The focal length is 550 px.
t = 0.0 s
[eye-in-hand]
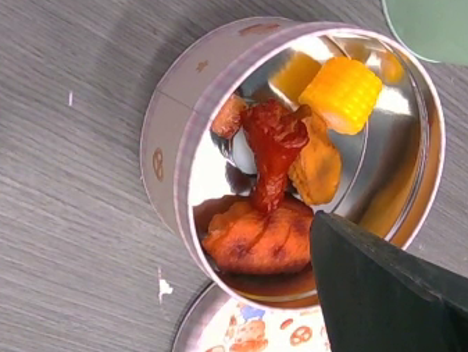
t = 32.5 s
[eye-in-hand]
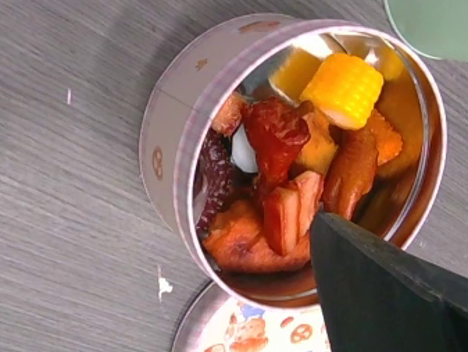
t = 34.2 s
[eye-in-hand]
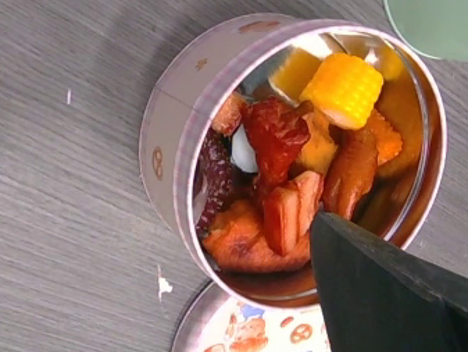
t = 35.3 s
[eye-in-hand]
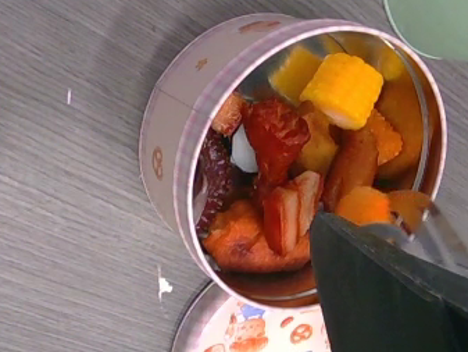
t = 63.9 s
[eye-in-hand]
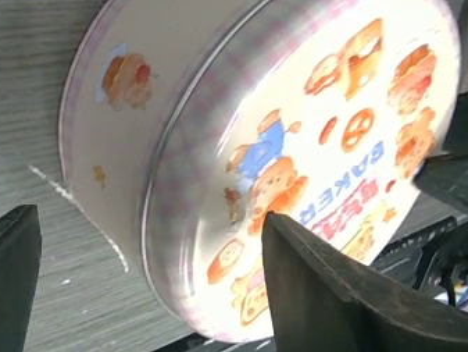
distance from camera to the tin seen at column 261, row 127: 14.3 centimeters
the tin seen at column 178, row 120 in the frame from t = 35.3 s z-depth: 23.0 centimeters
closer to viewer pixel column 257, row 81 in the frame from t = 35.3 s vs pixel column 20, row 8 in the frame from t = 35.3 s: pixel column 20, row 8 in the frame from t = 35.3 s
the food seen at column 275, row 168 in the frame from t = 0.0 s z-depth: 26.9 centimeters
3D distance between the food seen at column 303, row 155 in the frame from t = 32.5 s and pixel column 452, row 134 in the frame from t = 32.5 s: 13.7 centimeters
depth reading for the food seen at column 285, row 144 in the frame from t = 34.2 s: 25.7 centimeters
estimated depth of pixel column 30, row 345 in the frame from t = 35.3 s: 28.1 centimeters
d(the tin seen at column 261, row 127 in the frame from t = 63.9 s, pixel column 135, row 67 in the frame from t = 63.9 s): 4.0 centimeters
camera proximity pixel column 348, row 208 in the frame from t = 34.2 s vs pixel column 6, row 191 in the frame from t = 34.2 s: pixel column 6, row 191 in the frame from t = 34.2 s
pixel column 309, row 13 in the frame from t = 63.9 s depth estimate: 14.1 centimeters
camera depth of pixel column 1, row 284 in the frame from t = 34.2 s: 26.3 centimeters
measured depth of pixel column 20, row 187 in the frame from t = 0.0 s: 25.1 centimeters
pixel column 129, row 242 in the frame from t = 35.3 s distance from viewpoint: 28.8 centimeters
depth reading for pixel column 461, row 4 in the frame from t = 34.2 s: 27.0 centimeters
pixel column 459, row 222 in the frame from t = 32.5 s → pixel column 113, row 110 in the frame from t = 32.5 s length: 25.9 centimeters
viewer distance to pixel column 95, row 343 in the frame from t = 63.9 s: 25.2 centimeters
